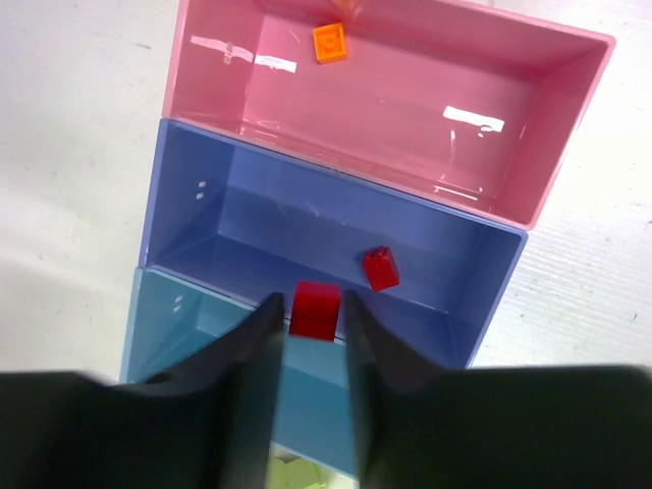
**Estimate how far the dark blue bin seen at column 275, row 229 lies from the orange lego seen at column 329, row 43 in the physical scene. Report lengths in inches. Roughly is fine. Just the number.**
4

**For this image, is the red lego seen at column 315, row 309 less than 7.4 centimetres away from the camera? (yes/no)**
No

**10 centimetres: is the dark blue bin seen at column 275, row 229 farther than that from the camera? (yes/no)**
Yes

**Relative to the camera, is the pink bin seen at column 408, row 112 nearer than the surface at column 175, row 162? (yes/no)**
No

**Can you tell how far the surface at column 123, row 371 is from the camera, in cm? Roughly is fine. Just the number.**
22

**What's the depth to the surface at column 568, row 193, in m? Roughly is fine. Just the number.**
0.22

